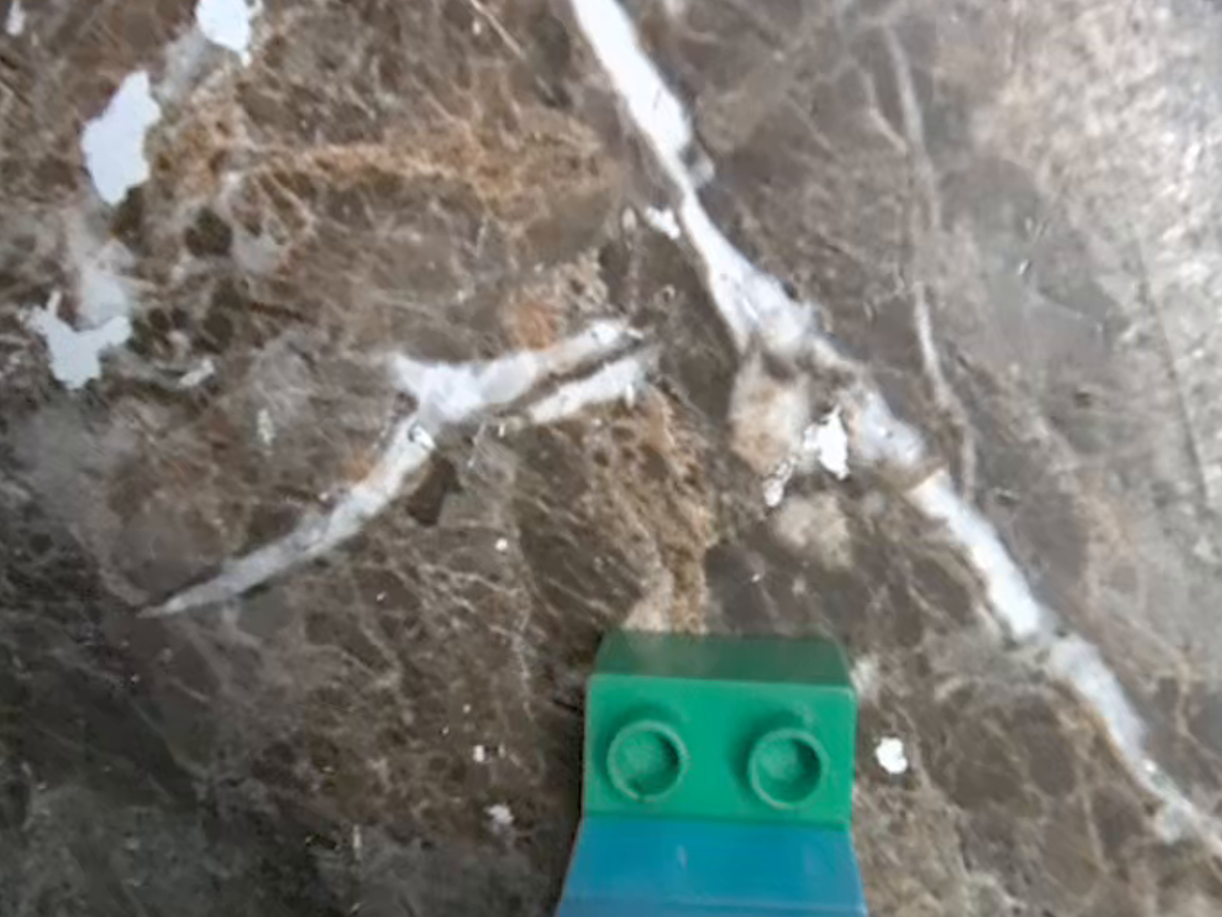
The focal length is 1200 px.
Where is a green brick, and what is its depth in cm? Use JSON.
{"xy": [720, 719], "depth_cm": 13.7}
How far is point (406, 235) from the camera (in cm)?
14.9
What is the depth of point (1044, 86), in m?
0.146
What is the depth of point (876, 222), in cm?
14.9
